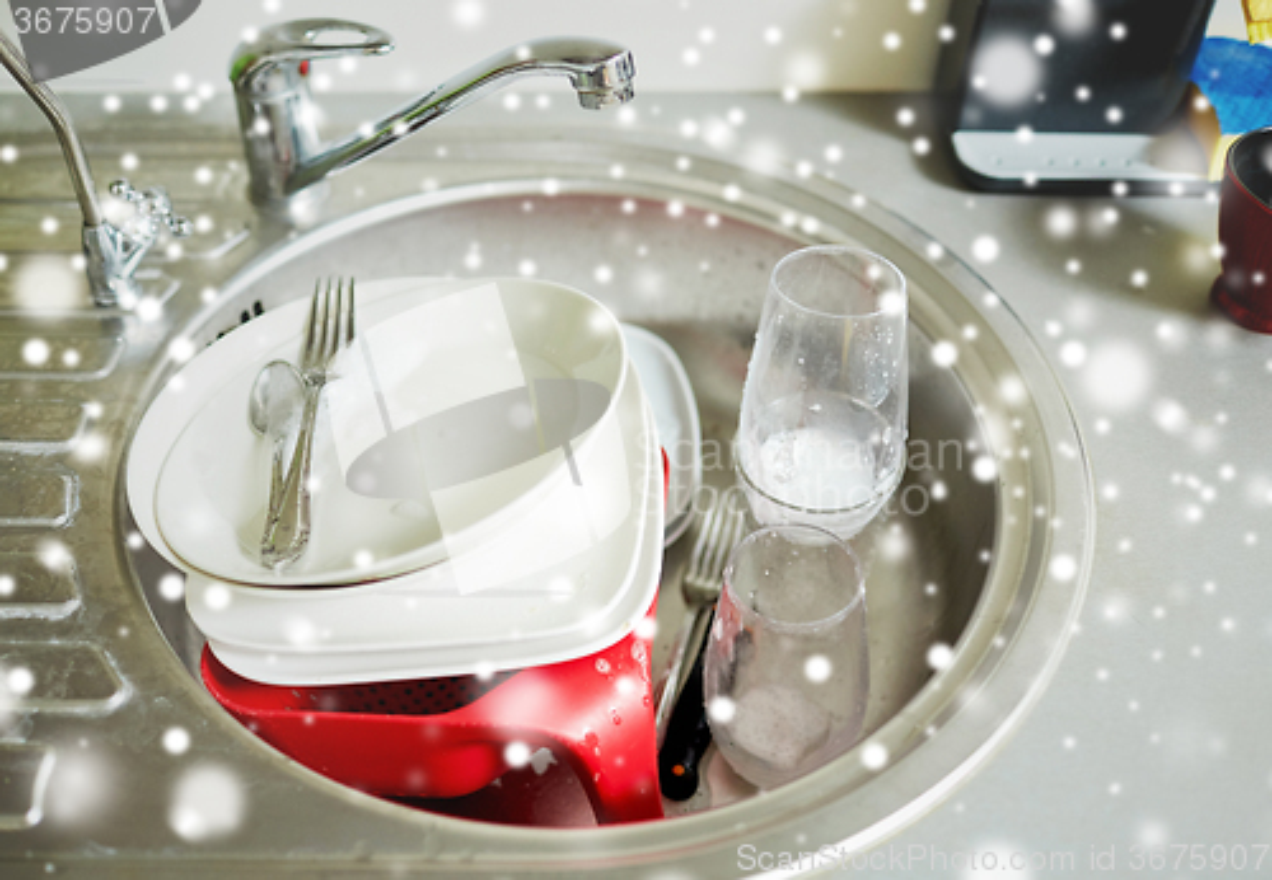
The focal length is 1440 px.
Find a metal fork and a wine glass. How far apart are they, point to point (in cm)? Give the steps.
Metal fork: pixel (316, 377), depth ≈ 65.0 cm
Wine glass: pixel (825, 392), depth ≈ 68.6 cm
Offset in the image plane ≈ 23.5 cm
Depth offset = 68.6 − 65.0 = 3.6 cm
Total distance = √(offset in the image plane² + depth offset²) = √(23.5² + 3.6²) = 23.8 cm
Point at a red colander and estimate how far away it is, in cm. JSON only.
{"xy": [471, 728], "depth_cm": 57.3}
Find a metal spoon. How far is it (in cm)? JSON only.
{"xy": [276, 415], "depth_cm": 62.1}
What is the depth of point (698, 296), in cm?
83.9
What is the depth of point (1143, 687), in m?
0.586
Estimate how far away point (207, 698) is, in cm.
57.5
